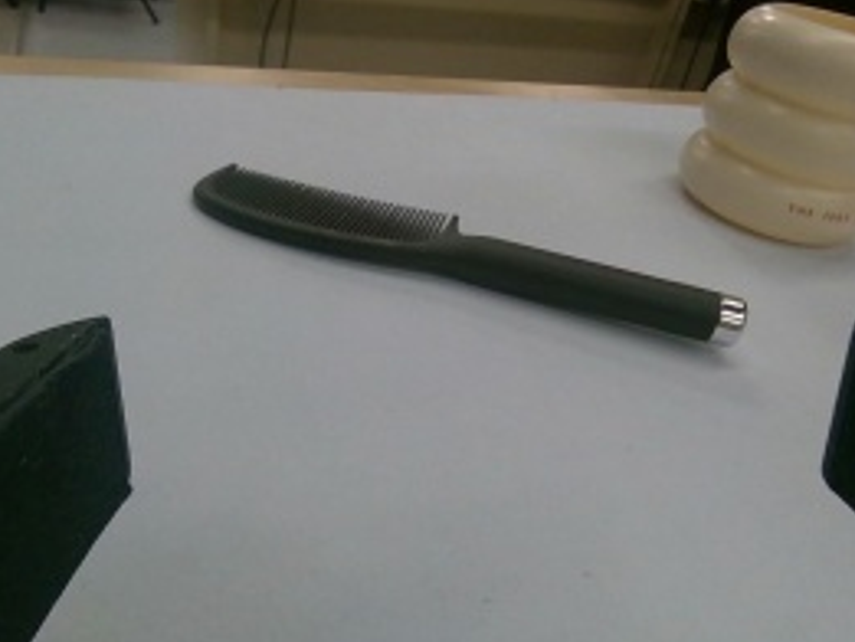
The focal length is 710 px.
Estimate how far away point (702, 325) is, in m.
0.254
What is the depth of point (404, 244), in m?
0.274
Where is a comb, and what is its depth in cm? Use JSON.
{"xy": [401, 237], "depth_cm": 27.7}
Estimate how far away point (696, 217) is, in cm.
37.2
